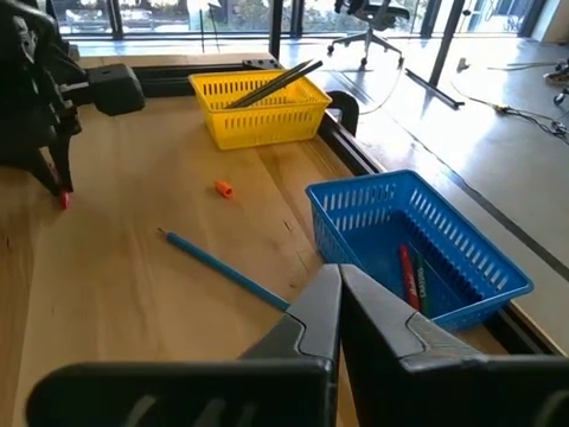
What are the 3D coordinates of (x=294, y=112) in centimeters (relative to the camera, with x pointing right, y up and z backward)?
(1.3, 12.0, -45.7)

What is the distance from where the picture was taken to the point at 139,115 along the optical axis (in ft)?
1.68

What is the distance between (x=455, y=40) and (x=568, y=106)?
5.144 feet

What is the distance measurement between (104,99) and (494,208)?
193.3 cm

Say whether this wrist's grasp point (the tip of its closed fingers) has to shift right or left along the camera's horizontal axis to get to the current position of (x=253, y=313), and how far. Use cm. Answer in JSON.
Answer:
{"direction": "left", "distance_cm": 4.0}

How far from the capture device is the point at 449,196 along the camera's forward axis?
6.229 feet

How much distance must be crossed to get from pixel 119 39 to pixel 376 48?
7.343ft

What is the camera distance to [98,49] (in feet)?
9.74

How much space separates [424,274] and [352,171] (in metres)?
0.16

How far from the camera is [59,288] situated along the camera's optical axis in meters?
0.29

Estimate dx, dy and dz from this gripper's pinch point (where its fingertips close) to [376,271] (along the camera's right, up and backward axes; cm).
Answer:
(6.3, -3.1, -21.9)

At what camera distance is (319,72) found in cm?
309.6

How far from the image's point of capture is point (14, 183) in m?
0.39

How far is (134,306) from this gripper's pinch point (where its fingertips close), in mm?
224

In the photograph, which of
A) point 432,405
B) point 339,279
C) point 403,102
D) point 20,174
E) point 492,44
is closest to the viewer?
point 432,405

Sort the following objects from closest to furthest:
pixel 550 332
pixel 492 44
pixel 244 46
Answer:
pixel 550 332 < pixel 244 46 < pixel 492 44

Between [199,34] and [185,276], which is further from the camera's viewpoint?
[199,34]

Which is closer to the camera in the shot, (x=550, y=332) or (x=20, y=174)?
(x=20, y=174)

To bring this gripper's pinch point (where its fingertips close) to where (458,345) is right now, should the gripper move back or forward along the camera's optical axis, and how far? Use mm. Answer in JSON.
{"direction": "back", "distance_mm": 47}

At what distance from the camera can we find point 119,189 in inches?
15.39

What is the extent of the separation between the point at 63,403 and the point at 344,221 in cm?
32.4

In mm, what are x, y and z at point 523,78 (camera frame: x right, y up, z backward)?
(2180, 1229, -3364)

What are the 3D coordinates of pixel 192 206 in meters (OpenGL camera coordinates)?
(-0.088, 0.006, -0.379)

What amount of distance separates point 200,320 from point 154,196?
0.16m

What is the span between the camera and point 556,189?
2.02m

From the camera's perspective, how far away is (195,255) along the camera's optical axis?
12.89 inches

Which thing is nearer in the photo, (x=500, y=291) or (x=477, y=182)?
(x=500, y=291)
